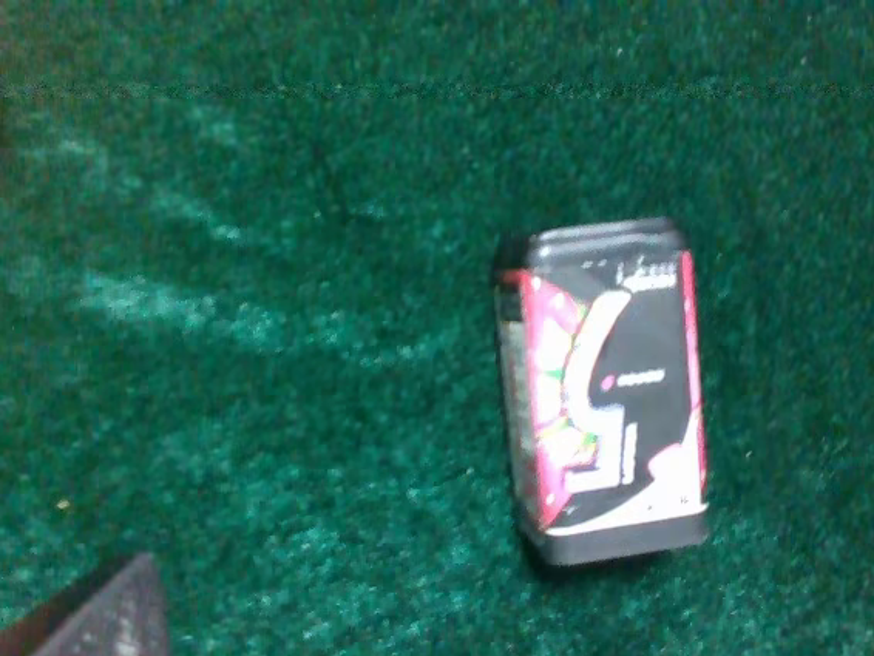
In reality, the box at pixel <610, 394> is 5.0 centimetres wide.
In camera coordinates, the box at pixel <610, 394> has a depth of 21.6 centimetres.
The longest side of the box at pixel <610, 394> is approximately 7.9 centimetres.
